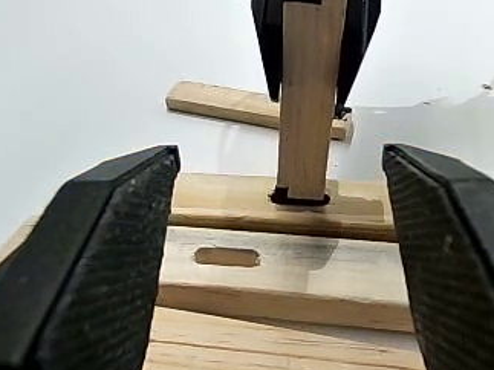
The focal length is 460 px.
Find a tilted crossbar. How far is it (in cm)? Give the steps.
Pixel: (312, 89)
Edge pixels: (283, 79), (337, 82)
Apparent size = √((337 - 283)² + (82 - 79)²) = 54 px
True size ≈ 2.3 cm
Distance = focal length · true size / apparent size = 460 · 2.3 / 54 = 19.6 cm
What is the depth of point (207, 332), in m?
0.187
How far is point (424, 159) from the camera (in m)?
0.087
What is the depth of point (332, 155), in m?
0.302
